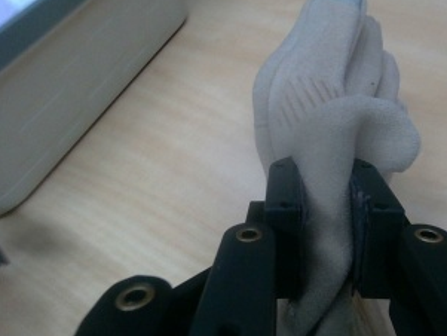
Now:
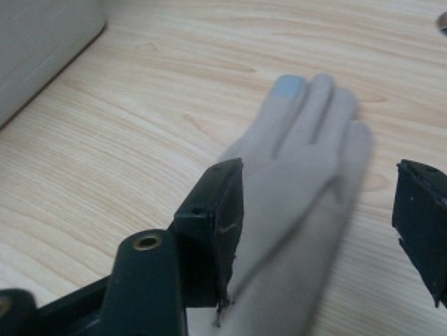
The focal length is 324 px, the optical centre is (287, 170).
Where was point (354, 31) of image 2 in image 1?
[426, 30]
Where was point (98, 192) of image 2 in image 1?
[196, 173]
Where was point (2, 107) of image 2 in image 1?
[107, 93]
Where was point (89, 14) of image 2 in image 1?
[175, 6]
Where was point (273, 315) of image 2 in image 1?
hidden
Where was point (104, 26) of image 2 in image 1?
[186, 17]
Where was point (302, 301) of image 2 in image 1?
hidden
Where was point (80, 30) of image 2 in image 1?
[167, 22]
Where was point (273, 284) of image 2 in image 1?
hidden
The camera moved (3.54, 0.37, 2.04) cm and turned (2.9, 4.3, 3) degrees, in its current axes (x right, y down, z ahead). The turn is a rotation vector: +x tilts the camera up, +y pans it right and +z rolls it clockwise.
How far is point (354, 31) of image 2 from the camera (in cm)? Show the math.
In image 1: (426, 30)
Lens distortion: small
Corrected for the turn = (426, 30) rotated by (-2.9, -4.3, -3) degrees = (389, 47)
Disparity in x = 389 - 354 = 35 px
Pixels from centre = 389 - 287 = 102 px
Depth = (focal length * move right - pixels from centre * move ahead) / disparity = (324 * 3.54 - 102 * 2.04) / 35 = (1146.96 - 208.08) / 35 = 938.88 / 35 = 26.8 cm
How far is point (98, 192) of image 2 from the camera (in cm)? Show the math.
In image 1: (196, 173)
Lens distortion: small
Corrected for the turn = (196, 173) rotated by (-2.9, -4.3, -3) degrees = (170, 195)
Disparity in x = 170 - 98 = 72 px
Pixels from centre = 170 - 287 = -117 px
Depth = (focal length * move right - pixels from centre * move ahead) / disparity = (324 * 3.54 - (-117) * 2.04) / 72 = (1146.96 - (-238.68)) / 72 = 1385.64 / 72 = 19.2 cm
